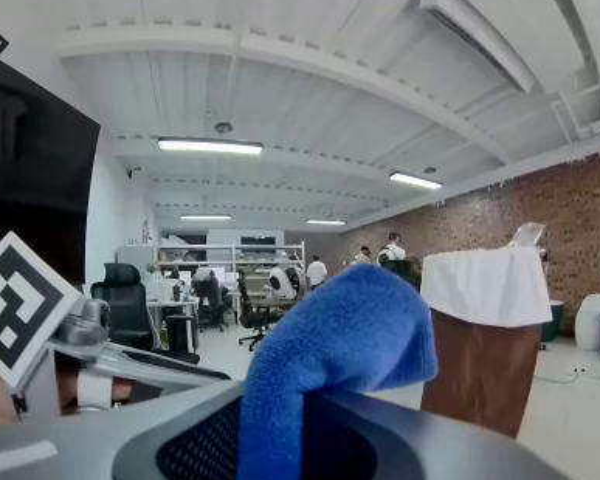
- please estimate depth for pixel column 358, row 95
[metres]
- about 2.342 m
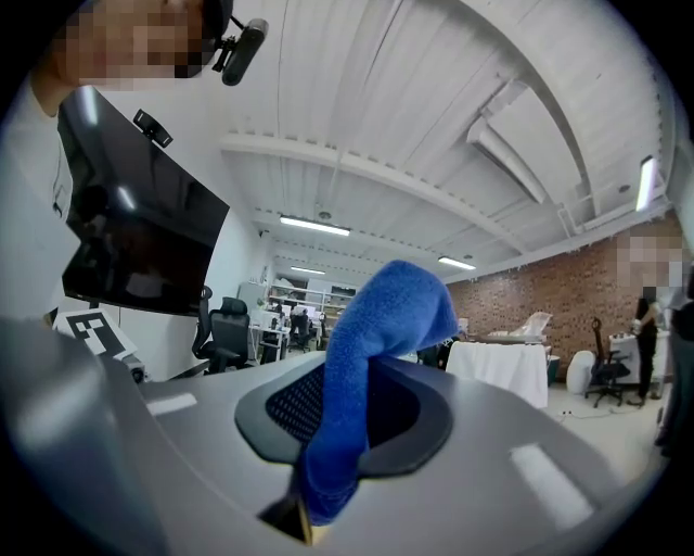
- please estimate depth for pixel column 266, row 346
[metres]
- about 1.635 m
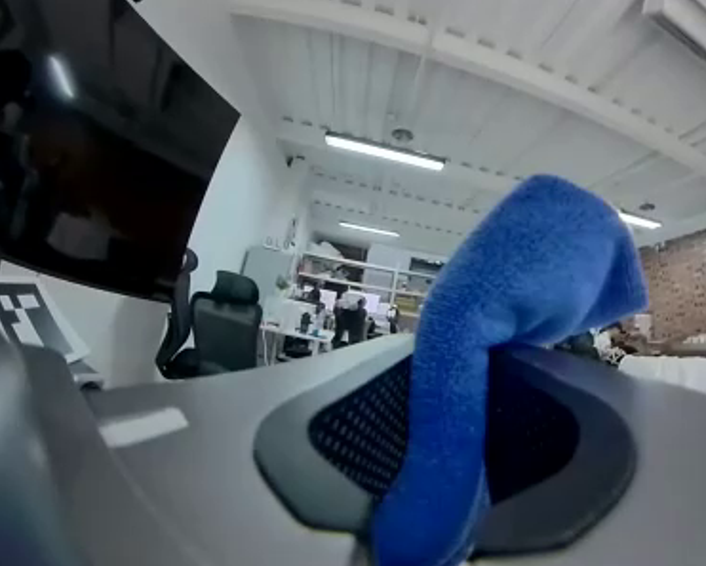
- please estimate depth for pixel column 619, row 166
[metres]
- about 1.971 m
